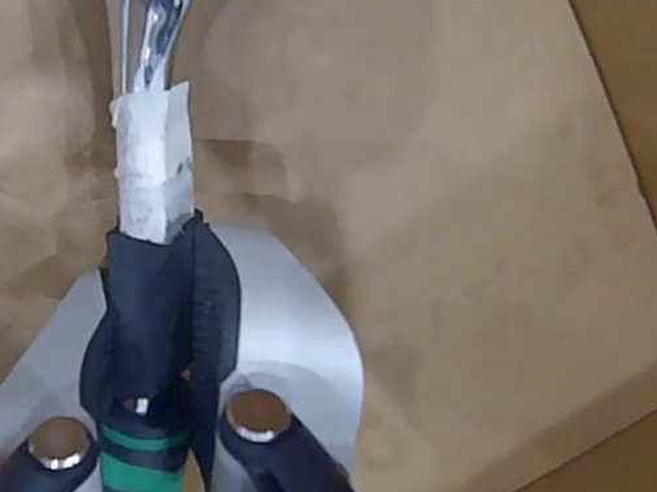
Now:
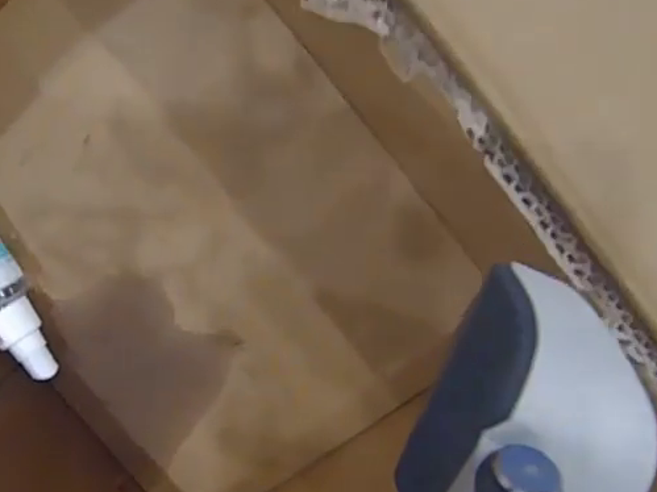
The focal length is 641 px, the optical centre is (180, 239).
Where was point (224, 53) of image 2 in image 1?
out of view
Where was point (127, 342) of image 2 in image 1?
out of view
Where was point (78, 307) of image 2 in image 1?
out of view
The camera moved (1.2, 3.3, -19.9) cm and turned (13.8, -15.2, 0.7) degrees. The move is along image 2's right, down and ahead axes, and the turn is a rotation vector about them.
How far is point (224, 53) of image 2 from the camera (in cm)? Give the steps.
In image 1: out of view, so can't triangulate
Depth by eye ≈ 30.8 cm
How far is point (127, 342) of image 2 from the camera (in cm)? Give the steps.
In image 1: out of view, so can't triangulate
Depth by eye ≈ 34.8 cm
